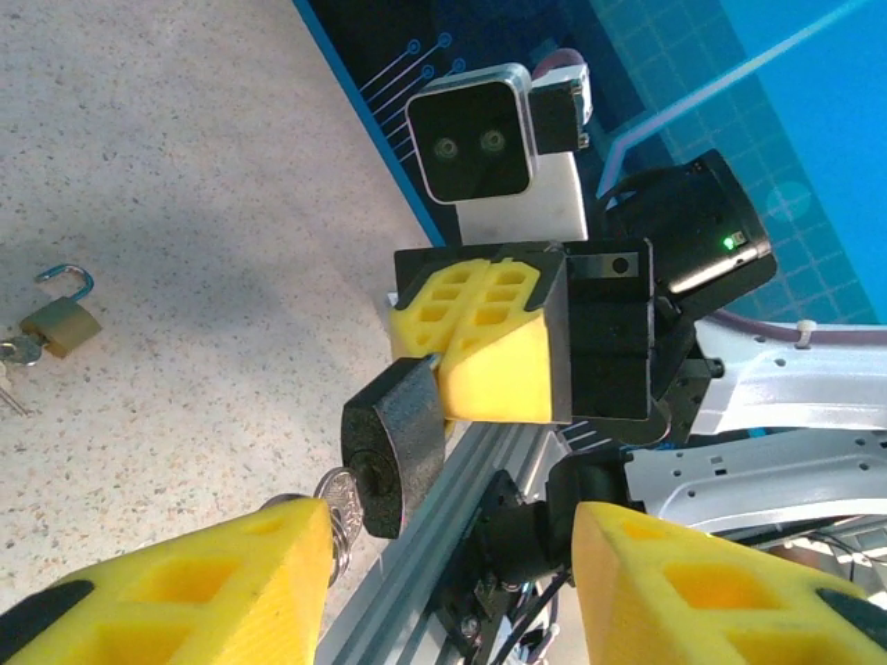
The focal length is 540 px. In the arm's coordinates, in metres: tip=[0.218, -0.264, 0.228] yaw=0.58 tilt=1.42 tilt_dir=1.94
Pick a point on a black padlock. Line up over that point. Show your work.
Black padlock: at (399, 441)
Where the gripper would land: below the image
Gap right in the image ≈ -0.001 m
Gap up in the image ≈ 0.024 m
Image right, in the arm's axes = (cos(yaw), sin(yaw)) = (cos(0.58), sin(0.58)) = (0.836, 0.548)
Image up, in the arm's axes = (-sin(yaw), cos(yaw)) = (-0.548, 0.836)
Move = gap right * image right + gap up * image up = -0.001 * (0.836, 0.548) + 0.024 * (-0.548, 0.836) = (-0.014, 0.020) m
Goal = tip + move = (0.218, -0.264) + (-0.014, 0.020) = (0.204, -0.244) m
Length of the move = sqrt((-0.014)^2 + 0.020^2) = 0.024 m
Lined up already (within 0.02 m)? 0.024 >= 0.02, so no
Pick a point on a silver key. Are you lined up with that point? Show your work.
Silver key: at (340, 507)
Where the gripper would land: below the image
Gap right in the image ≈ -0.006 m
Gap up in the image ≈ 0.009 m
Image right, in the arm's axes = (cos(yaw), sin(yaw)) = (cos(0.58), sin(0.58)) = (0.836, 0.548)
Image up, in the arm's axes = (-sin(yaw), cos(yaw)) = (-0.548, 0.836)
Move = gap right * image right + gap up * image up = -0.006 * (0.836, 0.548) + 0.009 * (-0.548, 0.836) = (-0.010, 0.004) m
Goal = tip + move = (0.218, -0.264) + (-0.010, 0.004) = (0.208, -0.260) m
Length of the move = sqrt((-0.010)^2 + 0.004^2) = 0.011 m
Lined up (within 0.02 m)? 0.011 < 0.02, so yes
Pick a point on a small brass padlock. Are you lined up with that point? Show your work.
Small brass padlock: at (63, 322)
Where the gripper would land: below the image
Gap right in the image ≈ -0.049 m
Gap up in the image ≈ 0.148 m
Image right, in the arm's axes = (cos(yaw), sin(yaw)) = (cos(0.58), sin(0.58)) = (0.836, 0.548)
Image up, in the arm's axes = (-sin(yaw), cos(yaw)) = (-0.548, 0.836)
Move = gap right * image right + gap up * image up = -0.049 * (0.836, 0.548) + 0.148 * (-0.548, 0.836) = (-0.122, 0.097) m
Goal = tip + move = (0.218, -0.264) + (-0.122, 0.097) = (0.096, -0.167) m
Length of the move = sqrt((-0.122)^2 + 0.097^2) = 0.156 m
Lined up (within 0.02 m)? 0.156 >= 0.02, so no
